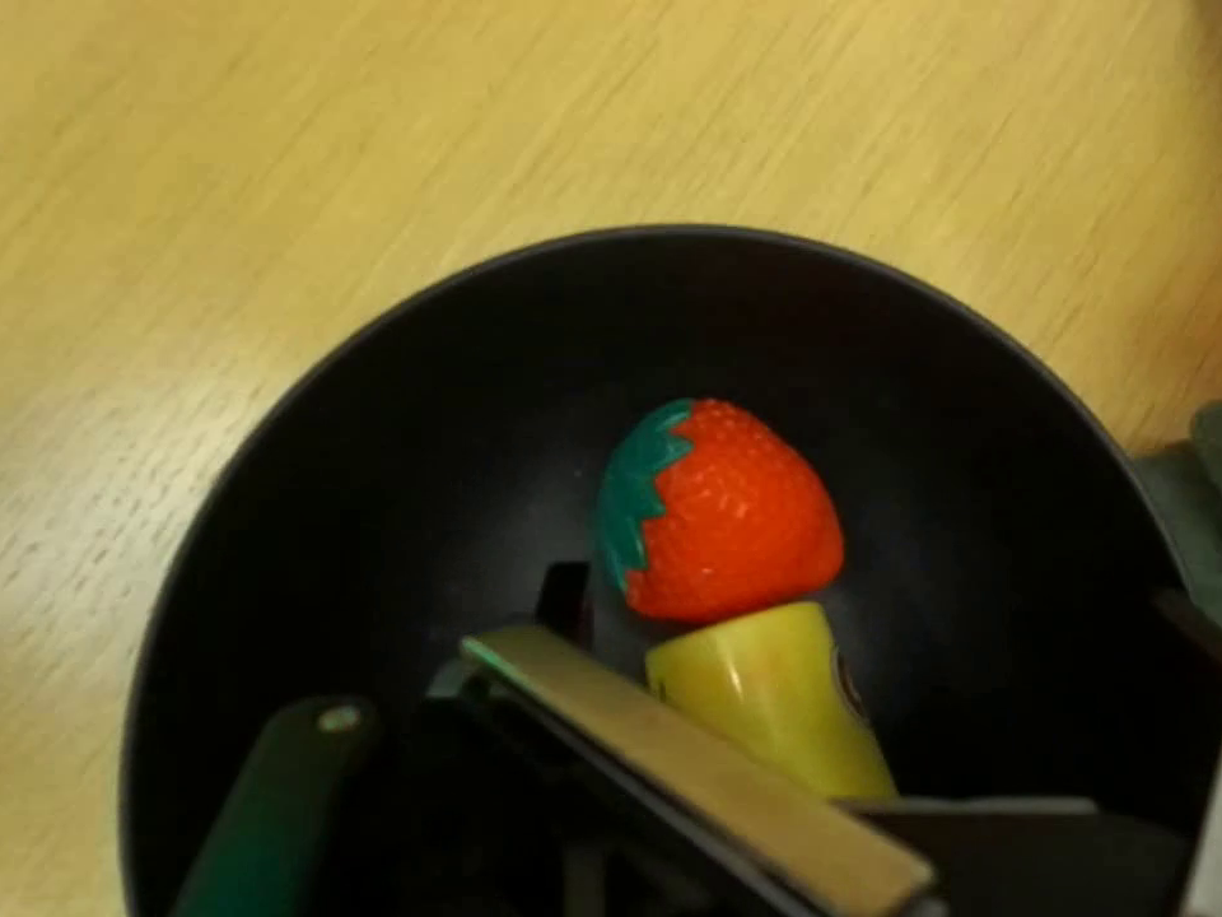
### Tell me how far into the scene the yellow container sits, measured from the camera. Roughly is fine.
17 cm

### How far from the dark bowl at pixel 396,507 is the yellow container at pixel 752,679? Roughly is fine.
7 cm

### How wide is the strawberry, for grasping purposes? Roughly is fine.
5 cm

